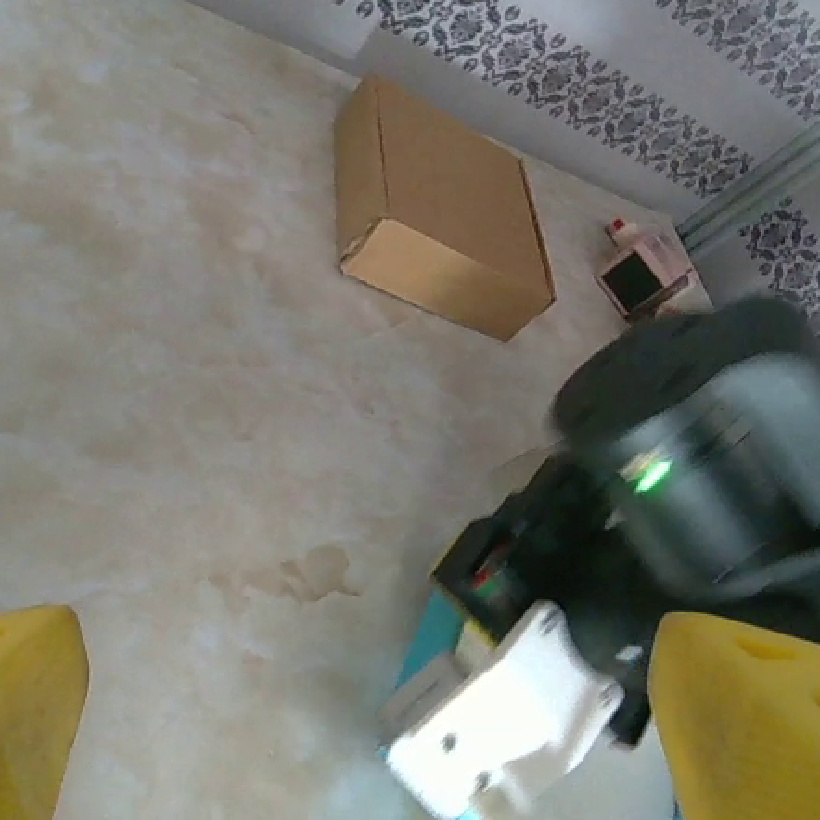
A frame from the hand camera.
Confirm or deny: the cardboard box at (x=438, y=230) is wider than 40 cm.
Nope.

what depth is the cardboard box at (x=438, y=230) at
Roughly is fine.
47 cm.

